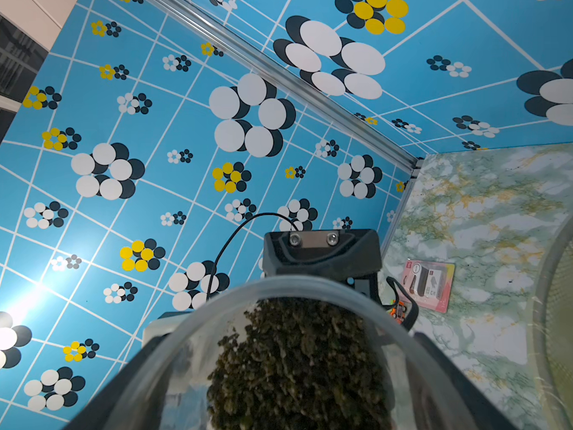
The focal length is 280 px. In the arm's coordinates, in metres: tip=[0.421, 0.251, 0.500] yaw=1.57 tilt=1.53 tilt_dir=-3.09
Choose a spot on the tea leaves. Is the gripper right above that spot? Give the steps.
Tea leaves: at (292, 381)
Going straight down, the gripper lands at: (277, 352)
Error right in the picture ≈ -0.001 m
Error up in the picture ≈ -0.006 m
Picture right, in the arm's axes = (cos(yaw), sin(yaw)) = (cos(1.57), sin(1.57)) = (0.001, 1.000)
Picture up, in the arm's axes = (-sin(yaw), cos(yaw)) = (-1.000, 0.001)
Move = error right × picture right + error up × picture up = -0.001 × (0.001, 1.000) + (-0.006) × (-1.000, 0.001) = (0.006, -0.001) m
Goal = tip + move = (0.421, 0.251) + (0.006, -0.001) = (0.427, 0.250) m
Distance to move = √(0.006² + (-0.001)²) = 0.006 m
Lined up (within 0.02 m)? 0.006 < 0.02, so yes
